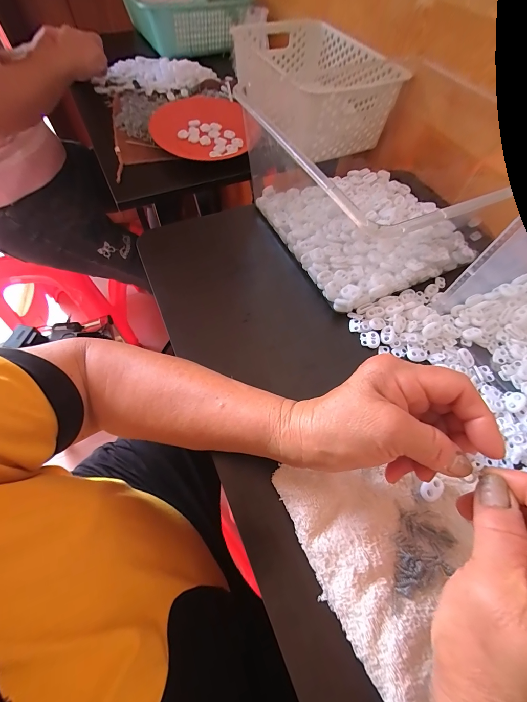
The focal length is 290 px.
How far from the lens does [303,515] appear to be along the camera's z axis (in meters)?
0.236

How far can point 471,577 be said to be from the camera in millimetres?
143

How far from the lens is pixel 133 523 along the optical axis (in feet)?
0.809

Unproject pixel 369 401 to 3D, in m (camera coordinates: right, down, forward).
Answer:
(0.065, 0.031, 0.180)

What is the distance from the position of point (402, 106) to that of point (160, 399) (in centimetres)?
59.5

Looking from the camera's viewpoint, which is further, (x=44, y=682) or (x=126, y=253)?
(x=126, y=253)

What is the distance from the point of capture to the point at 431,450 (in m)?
0.173

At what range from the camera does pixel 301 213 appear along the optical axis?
0.434 meters

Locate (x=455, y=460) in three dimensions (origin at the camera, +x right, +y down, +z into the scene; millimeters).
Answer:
(119, 68, 182)

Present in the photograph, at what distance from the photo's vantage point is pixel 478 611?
13.3 cm

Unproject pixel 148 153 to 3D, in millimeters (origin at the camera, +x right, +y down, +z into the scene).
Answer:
(-204, -353, 520)

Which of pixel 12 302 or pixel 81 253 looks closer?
pixel 81 253

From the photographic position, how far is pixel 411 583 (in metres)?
0.217

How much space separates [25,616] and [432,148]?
0.752 meters

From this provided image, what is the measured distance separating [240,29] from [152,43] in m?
0.380

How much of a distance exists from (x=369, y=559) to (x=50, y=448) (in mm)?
260

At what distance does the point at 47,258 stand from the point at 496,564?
89.7cm

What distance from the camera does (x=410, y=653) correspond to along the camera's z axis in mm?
193

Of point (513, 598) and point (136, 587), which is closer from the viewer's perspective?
point (513, 598)

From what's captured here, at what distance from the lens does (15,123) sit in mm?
461

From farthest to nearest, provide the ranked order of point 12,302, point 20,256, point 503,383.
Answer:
1. point 12,302
2. point 20,256
3. point 503,383

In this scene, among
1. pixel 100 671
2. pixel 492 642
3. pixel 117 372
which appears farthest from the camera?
pixel 117 372

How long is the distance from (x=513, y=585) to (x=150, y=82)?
985 millimetres
